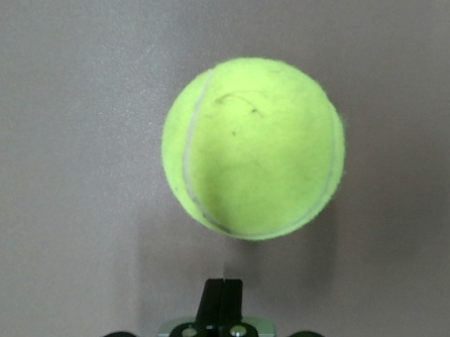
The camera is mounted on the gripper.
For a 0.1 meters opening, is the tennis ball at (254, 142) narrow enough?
Yes.

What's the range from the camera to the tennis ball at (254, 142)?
The camera is 12.0 centimeters from the tennis ball at (254, 142).

